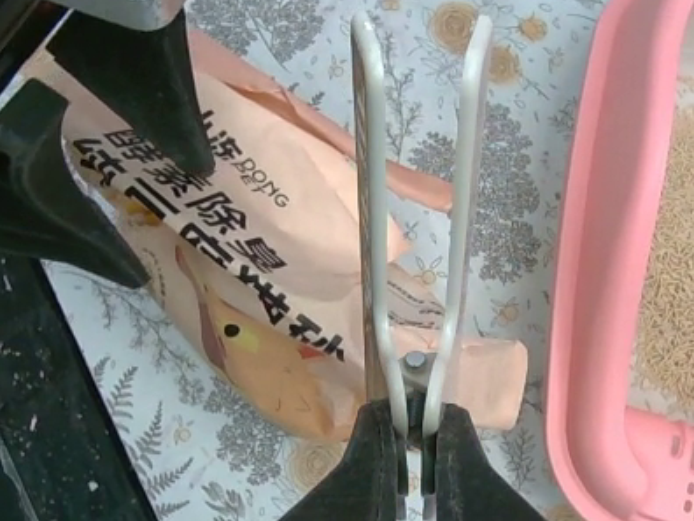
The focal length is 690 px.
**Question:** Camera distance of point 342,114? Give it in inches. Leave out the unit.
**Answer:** 19.9

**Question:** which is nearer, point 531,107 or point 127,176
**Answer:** point 127,176

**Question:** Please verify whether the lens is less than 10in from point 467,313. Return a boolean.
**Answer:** false

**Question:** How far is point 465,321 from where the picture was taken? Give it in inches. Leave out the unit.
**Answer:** 18.3

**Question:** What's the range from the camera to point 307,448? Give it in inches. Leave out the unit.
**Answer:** 17.8

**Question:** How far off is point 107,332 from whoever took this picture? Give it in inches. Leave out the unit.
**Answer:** 18.9

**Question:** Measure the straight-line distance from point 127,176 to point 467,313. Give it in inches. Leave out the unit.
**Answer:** 9.6

